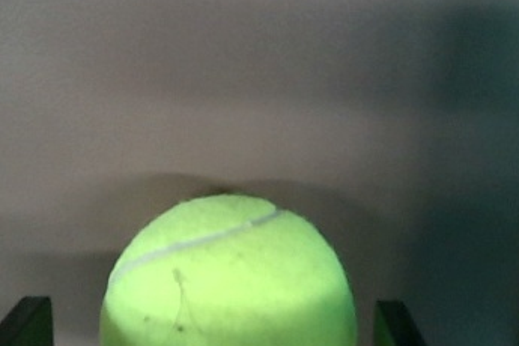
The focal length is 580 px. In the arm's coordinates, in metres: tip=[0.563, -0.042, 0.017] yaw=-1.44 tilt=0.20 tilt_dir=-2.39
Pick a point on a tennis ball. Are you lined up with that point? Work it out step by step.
Tennis ball: pixel (227, 321)
Spot straight below the gripper: (218, 316)
Gap right in the picture: about 0.001 m
Gap up in the picture: about 0.021 m
Picture right, in the arm's axes = (cos(yaw), sin(yaw)) = (cos(-1.44), sin(-1.44)) = (0.130, -0.991)
Picture up, in the arm's axes = (-sin(yaw), cos(yaw)) = (0.991, 0.130)
Move = gap right * picture right + gap up * picture up = 0.001 * (0.130, -0.991) + 0.021 * (0.991, 0.130) = (0.021, 0.002) m
Target = tip + move = (0.563, -0.042) + (0.021, 0.002) = (0.584, -0.040) m
Length of the move = sqrt(0.021^2 + 0.002^2) = 0.021 m
Lined up (within 0.02 m)? 0.021 >= 0.02, so no
